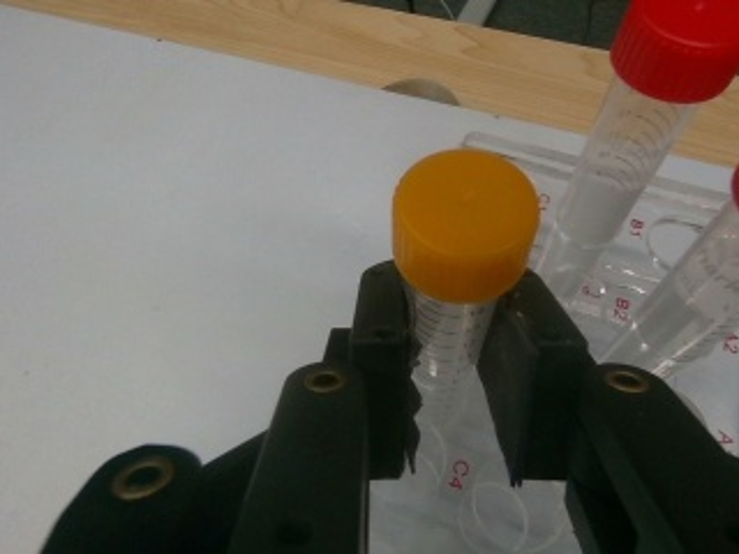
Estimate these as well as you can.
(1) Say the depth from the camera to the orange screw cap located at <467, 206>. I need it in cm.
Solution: The camera is 5.6cm from the orange screw cap located at <467, 206>.
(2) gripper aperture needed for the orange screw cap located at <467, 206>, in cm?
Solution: roughly 1.6cm
